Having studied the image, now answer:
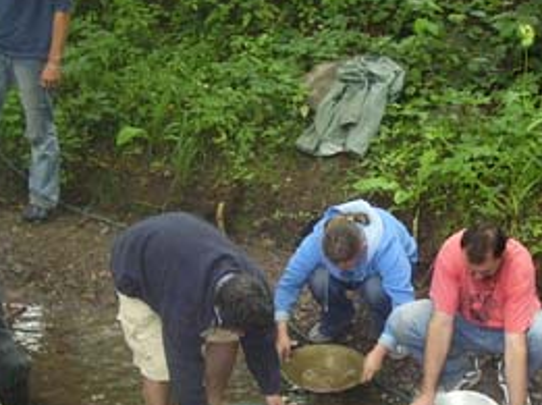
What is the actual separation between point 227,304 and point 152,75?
420 cm

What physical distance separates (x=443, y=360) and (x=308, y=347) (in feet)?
2.99

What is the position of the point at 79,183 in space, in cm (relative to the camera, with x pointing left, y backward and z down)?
(138, -825, -13)

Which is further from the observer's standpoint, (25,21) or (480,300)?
(25,21)

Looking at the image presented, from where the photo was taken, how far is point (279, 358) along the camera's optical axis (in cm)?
547

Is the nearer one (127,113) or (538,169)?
(538,169)

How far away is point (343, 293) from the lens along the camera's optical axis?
6.24 meters

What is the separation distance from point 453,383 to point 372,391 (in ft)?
1.47

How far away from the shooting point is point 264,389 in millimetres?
5194

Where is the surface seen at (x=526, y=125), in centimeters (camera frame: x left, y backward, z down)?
(-163, -720, -49)

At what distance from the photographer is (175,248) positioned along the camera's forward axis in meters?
4.81

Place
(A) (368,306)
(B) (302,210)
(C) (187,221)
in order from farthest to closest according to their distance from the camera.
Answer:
(B) (302,210) > (A) (368,306) > (C) (187,221)

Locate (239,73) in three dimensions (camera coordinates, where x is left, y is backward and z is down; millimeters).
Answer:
(225, -8286, -932)

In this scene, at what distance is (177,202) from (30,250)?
3.49 ft

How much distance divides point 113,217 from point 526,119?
2940 millimetres

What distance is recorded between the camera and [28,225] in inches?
312

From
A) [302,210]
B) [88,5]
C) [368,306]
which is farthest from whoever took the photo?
[88,5]

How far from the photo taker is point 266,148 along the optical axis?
7.83 m

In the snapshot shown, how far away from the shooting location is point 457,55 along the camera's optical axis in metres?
8.13

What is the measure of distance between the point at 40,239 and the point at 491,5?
3728mm

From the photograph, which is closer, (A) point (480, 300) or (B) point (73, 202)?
(A) point (480, 300)

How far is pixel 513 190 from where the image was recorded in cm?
697

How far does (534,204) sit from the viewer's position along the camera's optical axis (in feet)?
22.9
